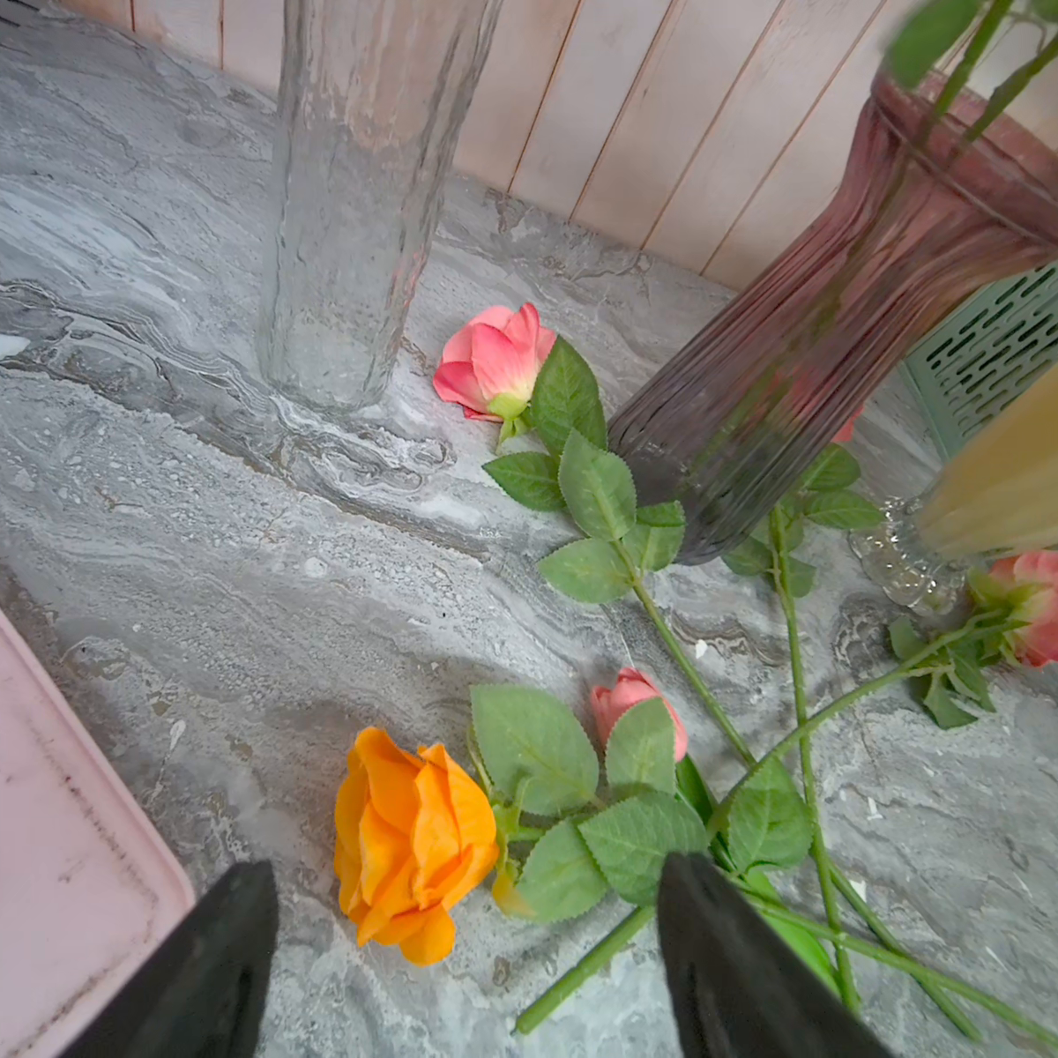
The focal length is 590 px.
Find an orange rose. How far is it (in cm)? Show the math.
Position in the image: (414, 817)
Edge pixels: (337, 830), (488, 871)
Size in the image = sqrt((488 - 337)^2 + (871 - 830)^2) = 156 px
Real size: about 5.4 cm
Depth = focal length * real size / size in the image = 590 * 5.4 / 156 = 20.4 cm
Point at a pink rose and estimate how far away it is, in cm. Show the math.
Position in the image: (496, 350)
Edge pixels: (450, 339), (536, 375)
Size in the image = sqrt((536 - 450)^2 + (375 - 339)^2) = 93 px
Real size: about 5.2 cm
Depth = focal length * real size / size in the image = 590 * 5.2 / 93 = 33.0 cm
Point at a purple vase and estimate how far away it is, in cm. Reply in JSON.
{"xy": [949, 214], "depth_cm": 19.9}
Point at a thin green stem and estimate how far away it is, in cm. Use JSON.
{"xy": [614, 942], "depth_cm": 22.9}
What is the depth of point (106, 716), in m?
0.22
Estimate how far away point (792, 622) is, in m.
0.34
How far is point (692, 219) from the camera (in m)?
0.55
